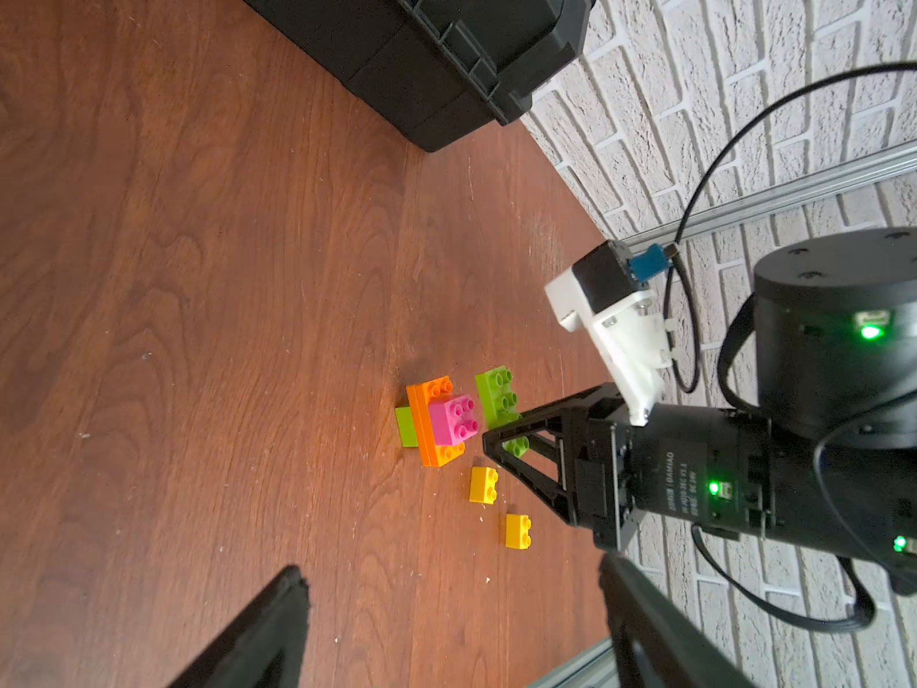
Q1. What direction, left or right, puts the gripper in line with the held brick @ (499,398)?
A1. Right.

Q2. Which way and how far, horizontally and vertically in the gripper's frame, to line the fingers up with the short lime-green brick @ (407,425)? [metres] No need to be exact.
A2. Left 0.04 m, down 0.11 m.

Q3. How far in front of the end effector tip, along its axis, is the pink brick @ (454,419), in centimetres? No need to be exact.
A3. Approximately 19 cm.

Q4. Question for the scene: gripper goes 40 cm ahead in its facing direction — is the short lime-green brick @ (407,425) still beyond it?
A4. No.

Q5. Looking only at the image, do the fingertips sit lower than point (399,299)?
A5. Yes.

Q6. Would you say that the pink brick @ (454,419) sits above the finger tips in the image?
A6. Yes.

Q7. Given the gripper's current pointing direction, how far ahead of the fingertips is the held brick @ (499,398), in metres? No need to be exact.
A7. Approximately 0.19 m.

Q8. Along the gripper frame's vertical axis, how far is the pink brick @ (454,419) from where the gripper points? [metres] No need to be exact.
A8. Down 0.09 m.

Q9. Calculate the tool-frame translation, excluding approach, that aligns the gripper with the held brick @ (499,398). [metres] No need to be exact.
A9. Right 0.03 m, down 0.08 m.

